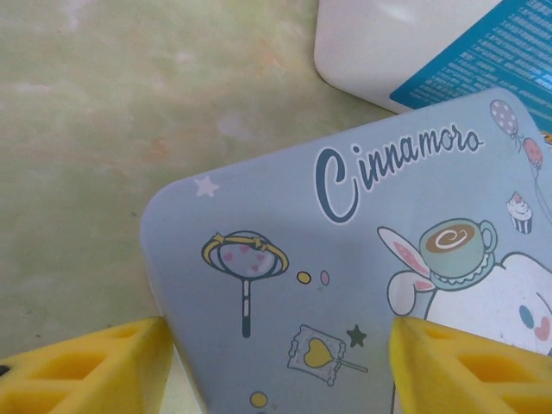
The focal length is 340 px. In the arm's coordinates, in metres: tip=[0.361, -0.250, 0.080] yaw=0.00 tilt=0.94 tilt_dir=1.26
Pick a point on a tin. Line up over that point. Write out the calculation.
Tin: pixel (345, 260)
Spot straight below the gripper: (279, 312)
Gap right in the image: about 0.017 m
Gap up in the image: about 0.015 m
Image right, in the arm's axes = (cos(yaw), sin(yaw)) = (cos(0.00), sin(0.00)) = (1.000, 0.000)
Image up, in the arm's axes = (-sin(yaw), cos(yaw)) = (0.000, 1.000)
Move = gap right * image right + gap up * image up = 0.017 * (1.000, 0.000) + 0.015 * (0.000, 1.000) = (0.017, 0.015) m
New position = tip + move = (0.361, -0.250) + (0.017, 0.015) = (0.378, -0.235) m
Distance to move = sqrt(0.017^2 + 0.015^2) = 0.023 m
Lined up before the move (within 0.02 m)? 0.023 >= 0.02, so no
